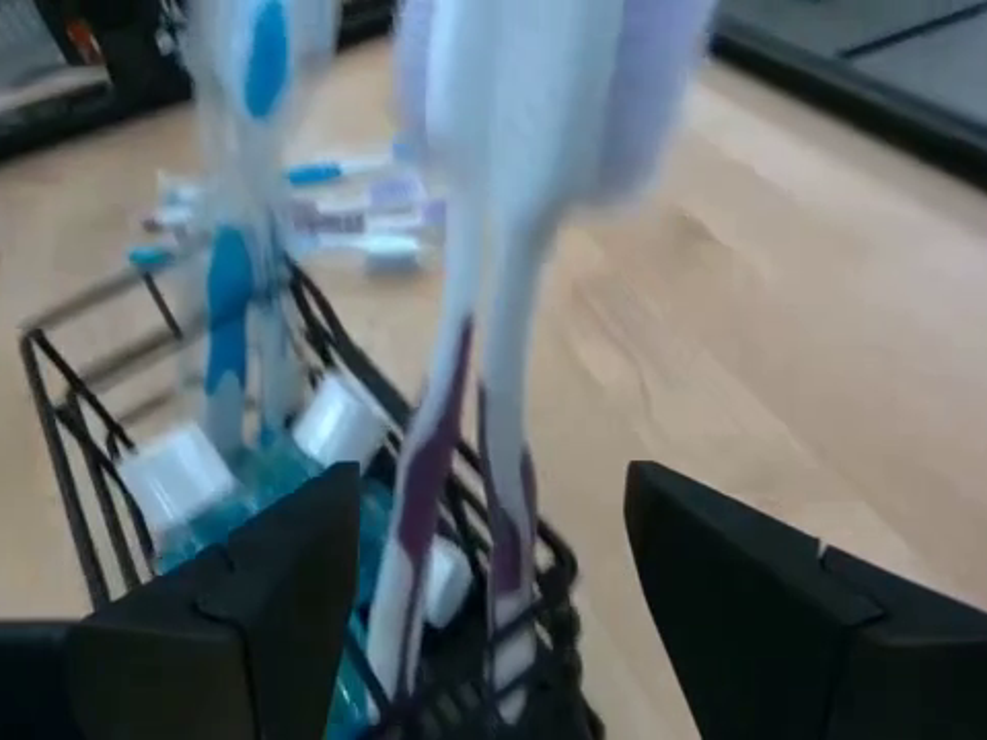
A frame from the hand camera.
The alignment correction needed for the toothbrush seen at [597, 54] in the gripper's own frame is 0.009 metres to the right and 0.063 metres up.
